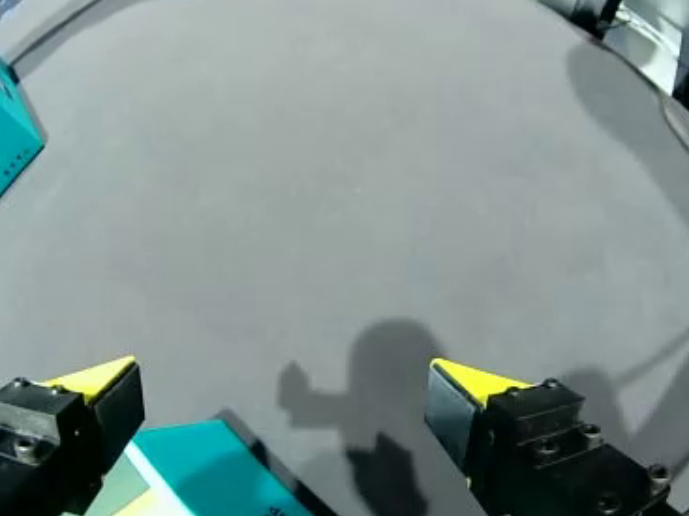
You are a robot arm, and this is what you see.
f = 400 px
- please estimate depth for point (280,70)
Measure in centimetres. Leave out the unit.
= 39.7
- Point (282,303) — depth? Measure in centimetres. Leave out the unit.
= 31.8
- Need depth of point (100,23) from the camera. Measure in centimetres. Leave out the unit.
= 46.7
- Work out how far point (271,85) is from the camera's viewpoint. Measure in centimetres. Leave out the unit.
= 39.0
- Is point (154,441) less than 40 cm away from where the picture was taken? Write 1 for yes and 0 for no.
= 1
